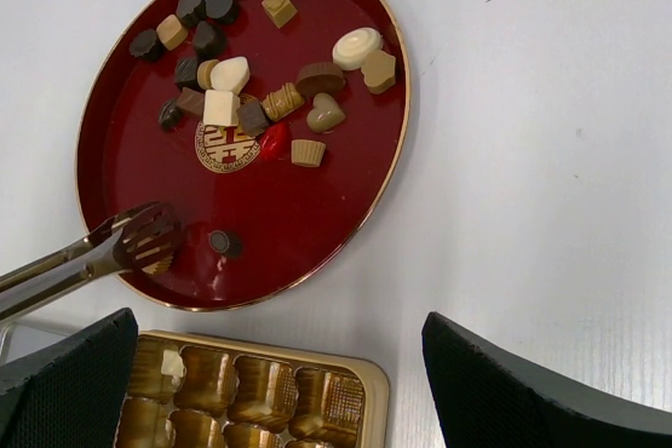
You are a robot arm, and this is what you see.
From the camera's view, does the chocolate located at 220,0 add to the count of things on the gripper's left side?
Options: yes | no
yes
From the camera's view, which way would the chocolate located at 220,0 have to be slid to move it toward the gripper, left or right?
Options: left | right
right
